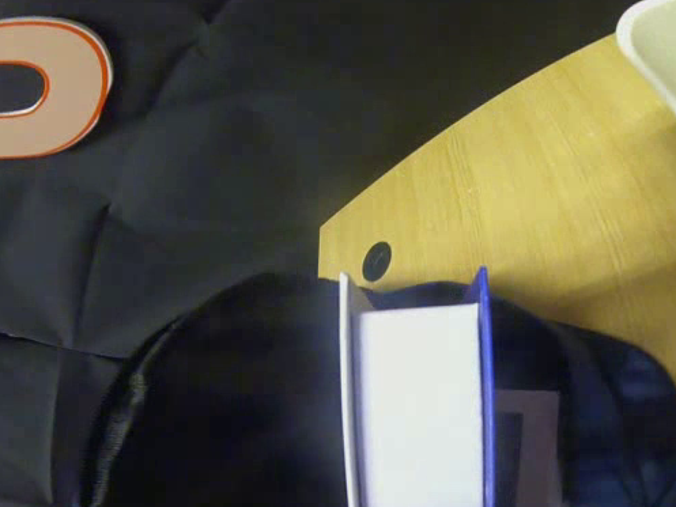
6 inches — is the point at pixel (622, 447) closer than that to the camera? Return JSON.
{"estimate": false}
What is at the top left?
A pinkish rounded shape with an orange outline
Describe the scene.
A wooden tabletop with a curved edge and a round dark spot sits beside a creased black surface. A rounded black shape fills the lower part, with a white block between a pale and a blue upright panel in front of it. A pinkish rounded shape with an orange outline is at the upper left, and part of a whitish object shows at the upper right.
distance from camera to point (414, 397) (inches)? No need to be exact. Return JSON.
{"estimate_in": 4}
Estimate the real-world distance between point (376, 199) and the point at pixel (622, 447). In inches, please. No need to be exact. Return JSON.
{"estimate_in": 19}
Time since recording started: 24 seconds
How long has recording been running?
Recording has been running for 24 seconds.
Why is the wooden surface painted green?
It isn't green; it's a yellowish wood color.
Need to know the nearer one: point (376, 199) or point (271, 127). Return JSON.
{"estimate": "point (271, 127)"}
